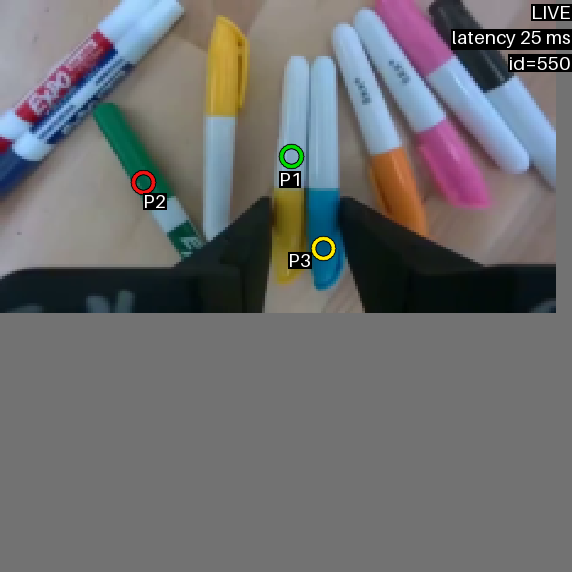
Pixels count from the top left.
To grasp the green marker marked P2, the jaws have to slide left.
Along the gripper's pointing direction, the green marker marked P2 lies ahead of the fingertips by 0.5 centimetres.
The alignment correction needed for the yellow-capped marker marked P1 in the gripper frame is 0.6 centimetres left and 1.9 centimetres up.
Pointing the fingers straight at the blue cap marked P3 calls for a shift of 0.6 centimetres right and 1.0 centimetres down.
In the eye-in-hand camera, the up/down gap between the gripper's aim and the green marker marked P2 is 0.7 centimetres up.
